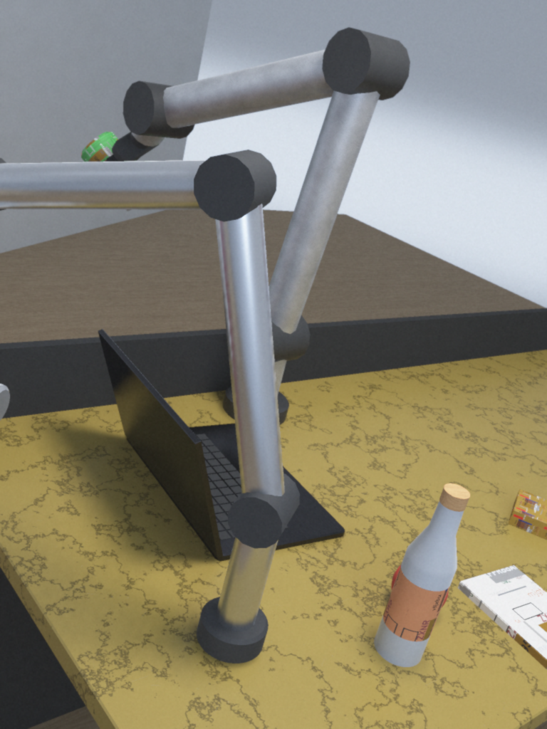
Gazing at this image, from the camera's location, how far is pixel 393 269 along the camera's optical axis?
5760mm

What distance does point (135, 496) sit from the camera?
1.136 m

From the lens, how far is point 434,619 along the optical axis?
925mm

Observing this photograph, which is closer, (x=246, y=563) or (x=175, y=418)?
(x=246, y=563)

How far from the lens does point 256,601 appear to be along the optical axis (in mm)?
874

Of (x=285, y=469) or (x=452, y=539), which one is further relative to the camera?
(x=285, y=469)

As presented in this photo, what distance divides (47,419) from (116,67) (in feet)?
12.471

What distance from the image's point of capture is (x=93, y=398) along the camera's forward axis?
4.386 feet

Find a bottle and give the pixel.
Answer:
(422, 583)

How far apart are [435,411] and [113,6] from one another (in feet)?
11.794

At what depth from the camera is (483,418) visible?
1.691m

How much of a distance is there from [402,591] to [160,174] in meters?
0.539

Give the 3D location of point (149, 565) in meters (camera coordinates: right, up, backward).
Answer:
(-0.157, -0.255, -1.005)

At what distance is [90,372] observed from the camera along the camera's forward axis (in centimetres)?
131.0

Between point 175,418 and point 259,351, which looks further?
point 175,418

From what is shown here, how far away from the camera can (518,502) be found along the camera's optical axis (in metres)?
1.321

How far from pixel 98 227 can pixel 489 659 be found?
441.6cm

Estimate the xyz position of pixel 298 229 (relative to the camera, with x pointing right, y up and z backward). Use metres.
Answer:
(0.040, 0.219, -1.286)
